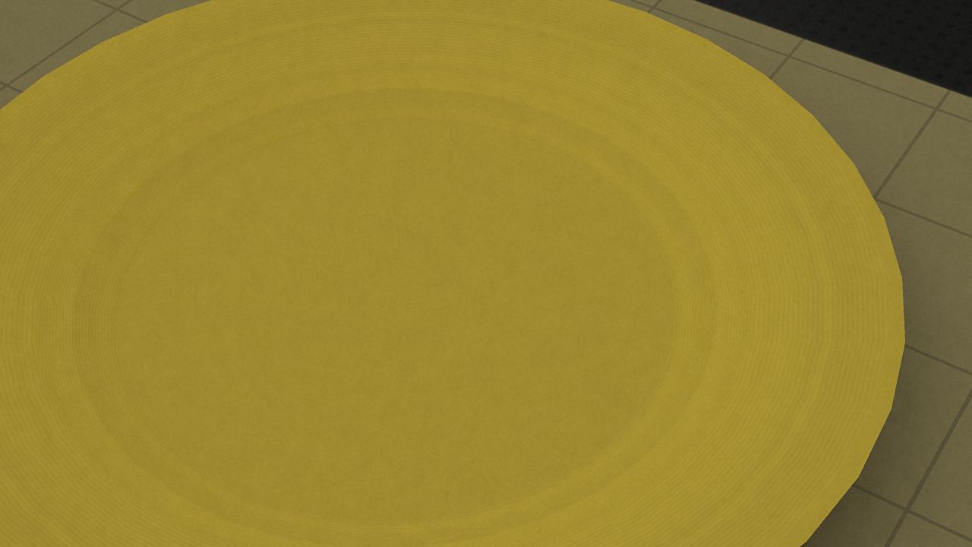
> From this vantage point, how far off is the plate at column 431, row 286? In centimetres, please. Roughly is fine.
29 centimetres
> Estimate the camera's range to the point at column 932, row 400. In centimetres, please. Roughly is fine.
28 centimetres
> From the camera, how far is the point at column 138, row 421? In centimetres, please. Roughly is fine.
27 centimetres
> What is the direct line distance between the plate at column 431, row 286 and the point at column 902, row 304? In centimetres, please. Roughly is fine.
9 centimetres
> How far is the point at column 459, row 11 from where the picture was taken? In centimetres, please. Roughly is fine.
35 centimetres
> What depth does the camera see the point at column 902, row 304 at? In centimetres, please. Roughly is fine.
27 centimetres
